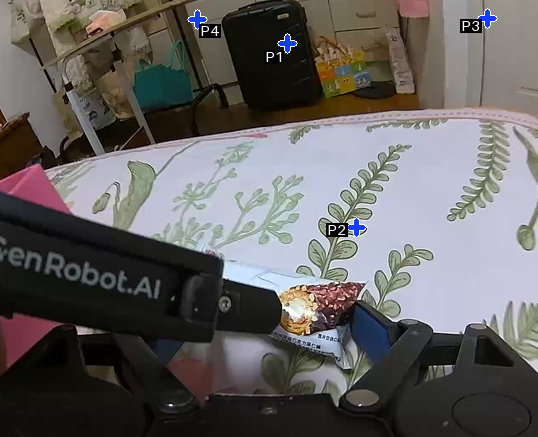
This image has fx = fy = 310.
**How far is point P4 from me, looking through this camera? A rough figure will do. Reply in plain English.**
Roughly 1.35m.

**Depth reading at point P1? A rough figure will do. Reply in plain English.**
I'd say 1.25m.

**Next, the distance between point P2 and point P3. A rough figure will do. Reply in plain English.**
Roughly 1.07m in a straight line.

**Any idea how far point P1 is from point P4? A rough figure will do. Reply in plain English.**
0.51m

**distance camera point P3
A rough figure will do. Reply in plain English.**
I'd estimate 0.70m.

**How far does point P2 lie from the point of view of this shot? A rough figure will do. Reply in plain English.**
Its depth is about 0.21m.

